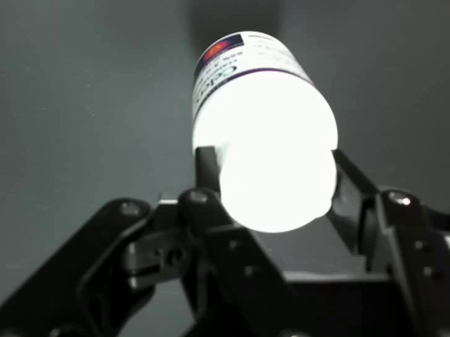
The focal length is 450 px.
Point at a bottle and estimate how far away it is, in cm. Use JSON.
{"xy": [263, 115], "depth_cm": 15.6}
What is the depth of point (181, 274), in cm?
12.2
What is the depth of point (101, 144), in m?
0.304
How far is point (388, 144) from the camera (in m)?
0.314
